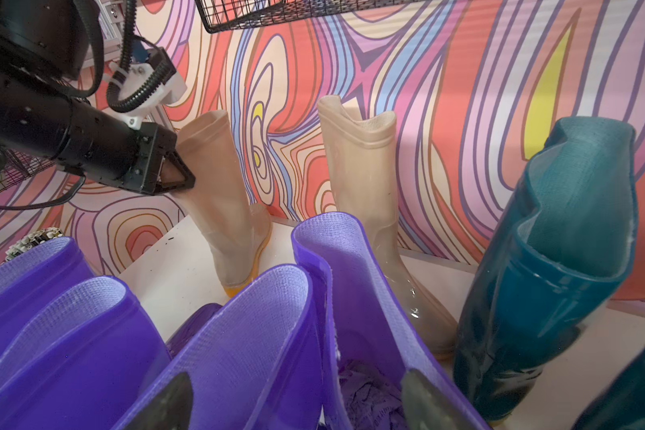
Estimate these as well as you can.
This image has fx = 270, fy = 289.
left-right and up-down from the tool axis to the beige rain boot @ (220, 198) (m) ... left 0.119; down 0.048
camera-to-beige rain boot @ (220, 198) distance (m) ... 0.393
